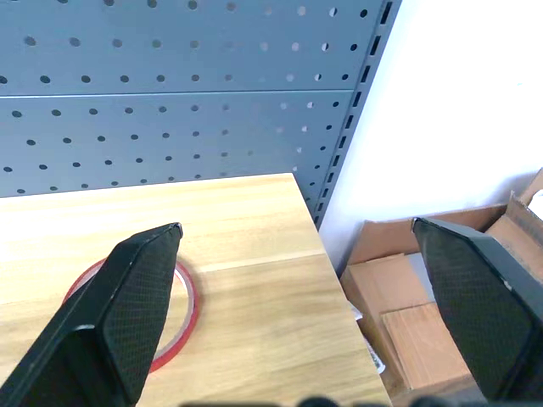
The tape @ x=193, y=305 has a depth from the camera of 23 centimeters.
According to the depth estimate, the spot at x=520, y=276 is 7 centimeters from the camera.
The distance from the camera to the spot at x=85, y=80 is 22 centimeters.
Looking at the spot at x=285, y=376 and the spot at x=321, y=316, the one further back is the spot at x=321, y=316.
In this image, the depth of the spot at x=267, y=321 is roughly 23 centimeters.
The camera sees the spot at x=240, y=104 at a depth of 27 centimeters.
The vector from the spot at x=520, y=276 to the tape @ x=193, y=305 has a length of 20 centimeters.
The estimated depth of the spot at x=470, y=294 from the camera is 8 centimeters.
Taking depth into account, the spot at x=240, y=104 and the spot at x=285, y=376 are 20 centimeters apart.
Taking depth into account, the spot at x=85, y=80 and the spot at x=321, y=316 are 23 centimeters apart.
